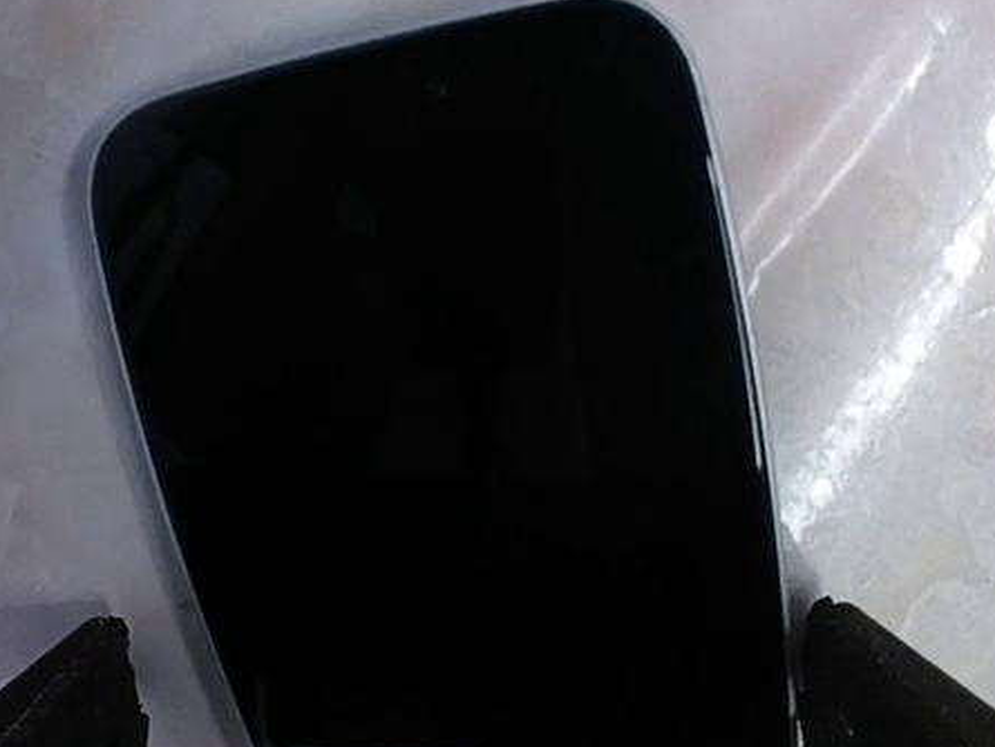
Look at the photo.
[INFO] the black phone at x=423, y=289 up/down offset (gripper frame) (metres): up 0.045
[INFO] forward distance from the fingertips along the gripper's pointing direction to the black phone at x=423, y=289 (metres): 0.019
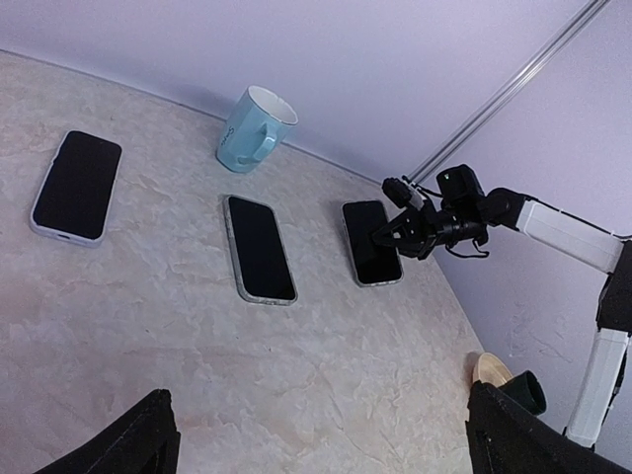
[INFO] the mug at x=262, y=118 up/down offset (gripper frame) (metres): up 0.038
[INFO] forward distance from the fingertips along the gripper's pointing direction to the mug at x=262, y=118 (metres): 0.383
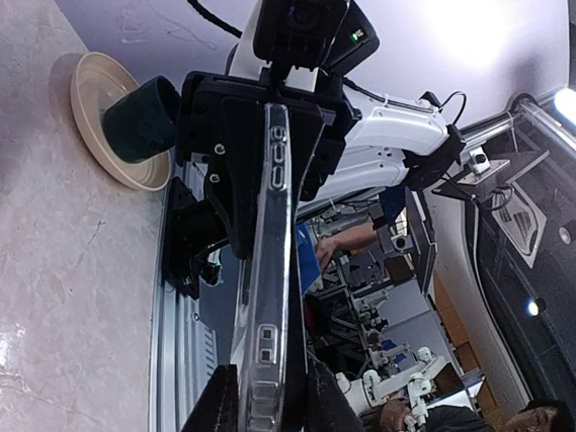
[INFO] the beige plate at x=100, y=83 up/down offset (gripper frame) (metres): up 0.042
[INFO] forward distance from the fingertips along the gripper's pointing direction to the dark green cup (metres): 0.327
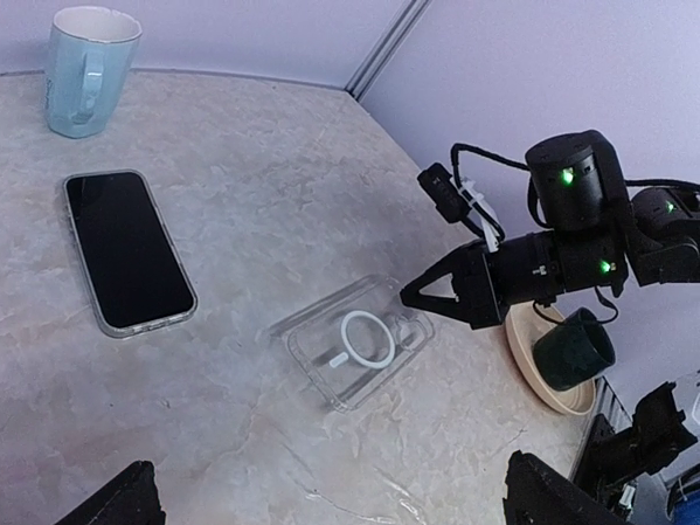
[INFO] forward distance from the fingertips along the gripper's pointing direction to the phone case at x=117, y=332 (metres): 0.146
